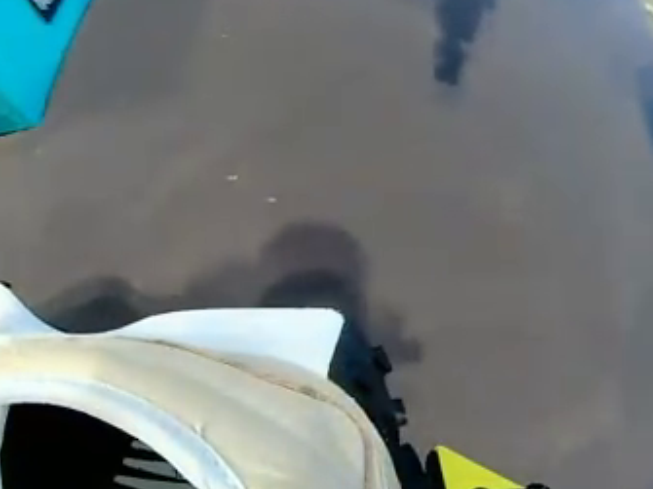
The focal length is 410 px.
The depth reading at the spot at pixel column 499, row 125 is 304 mm.
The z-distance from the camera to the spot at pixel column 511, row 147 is 301 mm.
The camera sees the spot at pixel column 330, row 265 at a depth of 280 mm.
